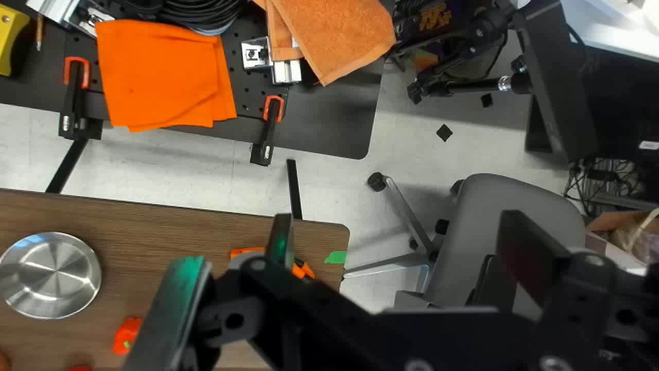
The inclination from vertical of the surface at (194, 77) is 77°.
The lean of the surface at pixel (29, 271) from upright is 83°.
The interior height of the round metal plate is 0.019 m.
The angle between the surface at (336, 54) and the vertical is 80°.
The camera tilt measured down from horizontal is 70°.
